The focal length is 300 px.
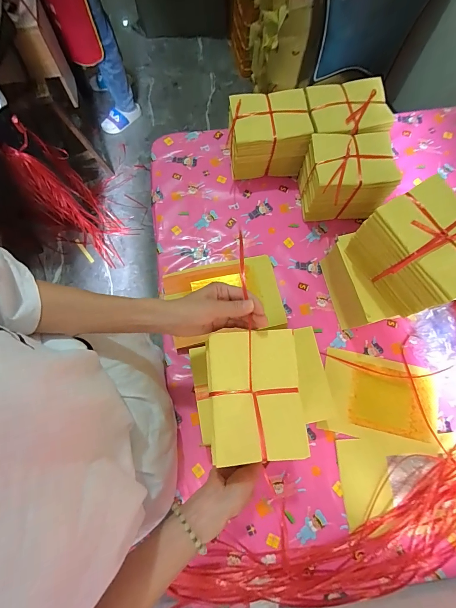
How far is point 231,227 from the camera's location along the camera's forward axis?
26.45 inches

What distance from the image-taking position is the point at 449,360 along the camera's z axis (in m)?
0.58

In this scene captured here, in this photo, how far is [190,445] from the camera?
1.813 feet

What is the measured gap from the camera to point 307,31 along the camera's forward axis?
3.521 ft

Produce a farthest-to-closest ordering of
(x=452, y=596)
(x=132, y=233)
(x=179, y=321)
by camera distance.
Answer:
(x=132, y=233) > (x=452, y=596) > (x=179, y=321)

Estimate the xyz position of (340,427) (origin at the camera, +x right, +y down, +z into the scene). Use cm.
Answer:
(21.5, 23.6, 56.7)

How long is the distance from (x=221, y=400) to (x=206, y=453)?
24.2cm

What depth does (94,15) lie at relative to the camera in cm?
121.2

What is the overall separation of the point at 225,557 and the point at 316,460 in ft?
0.73

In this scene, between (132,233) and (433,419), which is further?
(132,233)

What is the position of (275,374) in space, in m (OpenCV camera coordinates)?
(0.063, 0.093, 0.391)

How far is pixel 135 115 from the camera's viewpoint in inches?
62.59

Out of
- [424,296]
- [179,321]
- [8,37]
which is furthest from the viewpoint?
[8,37]

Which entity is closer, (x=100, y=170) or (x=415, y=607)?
(x=415, y=607)

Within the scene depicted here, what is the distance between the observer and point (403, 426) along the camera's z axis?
0.57 metres

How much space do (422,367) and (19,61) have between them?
1589 mm

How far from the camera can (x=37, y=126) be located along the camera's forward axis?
1.31 metres

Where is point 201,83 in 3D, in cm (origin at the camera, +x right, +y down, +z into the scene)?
(-14.5, -120.3, 161.0)

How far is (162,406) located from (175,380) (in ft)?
0.43

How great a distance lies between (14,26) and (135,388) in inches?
53.04

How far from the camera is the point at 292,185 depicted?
27.68 inches

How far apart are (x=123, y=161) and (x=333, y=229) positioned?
1.34 meters
